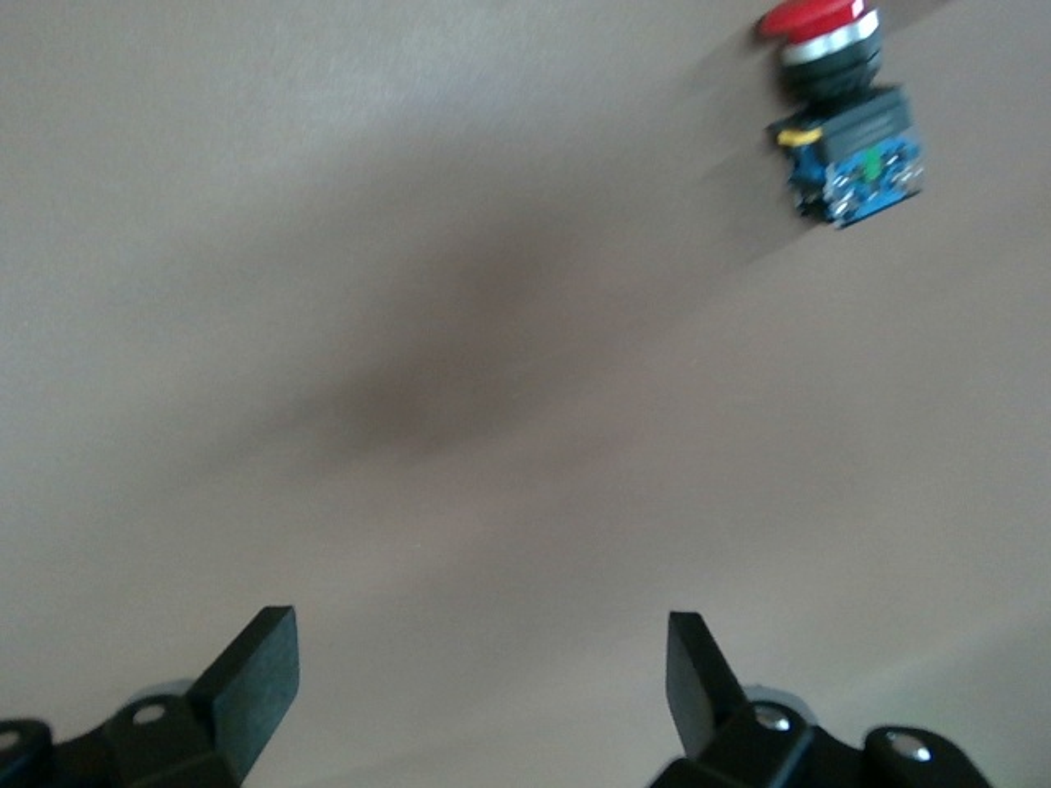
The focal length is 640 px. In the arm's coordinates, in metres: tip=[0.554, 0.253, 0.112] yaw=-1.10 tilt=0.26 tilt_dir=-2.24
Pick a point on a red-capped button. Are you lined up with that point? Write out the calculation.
Red-capped button: pixel (838, 123)
Spot straight below the gripper: (470, 438)
Error right in the picture ≈ 0.131 m
Error up in the picture ≈ 0.124 m
Picture right, in the arm's axes = (cos(yaw), sin(yaw)) = (cos(-1.10), sin(-1.10)) = (0.454, -0.891)
Picture up, in the arm's axes = (-sin(yaw), cos(yaw)) = (0.891, 0.454)
Move = error right × picture right + error up × picture up = 0.131 × (0.454, -0.891) + 0.124 × (0.891, 0.454) = (0.170, -0.060) m
Target = tip + move = (0.554, 0.253) + (0.170, -0.060) = (0.724, 0.193) m
Distance to move = √(0.170² + (-0.060)²) = 0.180 m
Lined up (within 0.02 m)? 0.180 ≥ 0.02, so no
